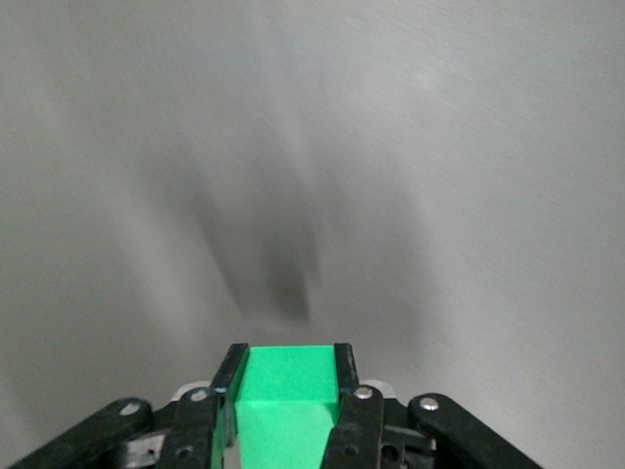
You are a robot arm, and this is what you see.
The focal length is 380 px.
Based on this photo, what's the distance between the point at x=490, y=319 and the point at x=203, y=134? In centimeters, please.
16.8 centimeters
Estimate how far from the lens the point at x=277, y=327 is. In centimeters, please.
20.1 centimeters
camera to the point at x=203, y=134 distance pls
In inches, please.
7.2 inches
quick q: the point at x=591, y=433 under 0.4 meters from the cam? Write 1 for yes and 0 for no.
1
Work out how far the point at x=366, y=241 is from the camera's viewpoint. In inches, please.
7.3 inches
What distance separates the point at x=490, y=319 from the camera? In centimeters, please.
18.6 centimeters
